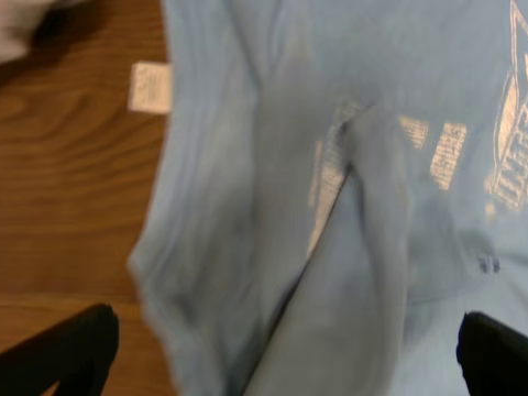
Query: How far am I from the T-shirt located at (397, 188), measured at the fingertips, in mm? Just the number.
Result: 121
